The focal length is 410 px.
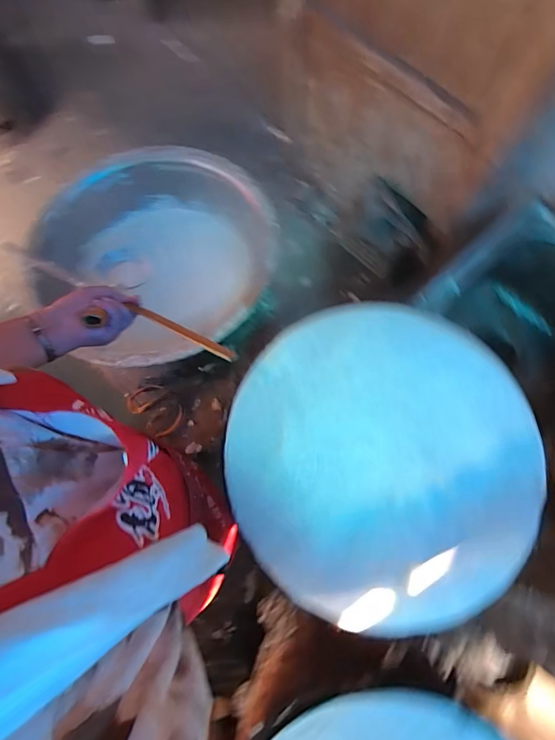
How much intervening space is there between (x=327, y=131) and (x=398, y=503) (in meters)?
1.389

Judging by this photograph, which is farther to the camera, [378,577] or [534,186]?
[534,186]

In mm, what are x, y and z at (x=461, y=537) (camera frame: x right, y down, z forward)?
(207, 189, 461)

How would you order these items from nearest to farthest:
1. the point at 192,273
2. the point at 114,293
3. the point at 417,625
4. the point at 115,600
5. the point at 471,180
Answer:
the point at 115,600, the point at 417,625, the point at 114,293, the point at 192,273, the point at 471,180

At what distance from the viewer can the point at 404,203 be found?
4.207ft

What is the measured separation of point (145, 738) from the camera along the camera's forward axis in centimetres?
21.7

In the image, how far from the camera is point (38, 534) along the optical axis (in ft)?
0.803

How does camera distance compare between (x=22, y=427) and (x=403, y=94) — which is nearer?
(x=22, y=427)

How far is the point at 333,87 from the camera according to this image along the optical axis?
125.4 cm

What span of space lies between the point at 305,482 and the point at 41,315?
14.57 inches

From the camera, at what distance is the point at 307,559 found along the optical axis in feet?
1.571

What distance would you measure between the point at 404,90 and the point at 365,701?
124.3cm

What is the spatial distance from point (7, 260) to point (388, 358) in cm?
185.3

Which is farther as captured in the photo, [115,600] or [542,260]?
[542,260]

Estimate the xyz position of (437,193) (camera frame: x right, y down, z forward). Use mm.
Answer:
(482, -532, 1236)

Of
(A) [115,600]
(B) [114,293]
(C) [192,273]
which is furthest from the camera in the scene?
(C) [192,273]

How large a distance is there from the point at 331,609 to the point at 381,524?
109 mm

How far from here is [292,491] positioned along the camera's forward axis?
491 mm

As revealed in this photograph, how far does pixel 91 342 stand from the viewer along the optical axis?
1.724ft

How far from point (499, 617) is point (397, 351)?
0.667 m

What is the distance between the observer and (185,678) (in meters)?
0.300

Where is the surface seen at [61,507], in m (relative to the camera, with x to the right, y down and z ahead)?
(-0.146, 0.093, 0.276)

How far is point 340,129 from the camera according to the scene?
136.7cm
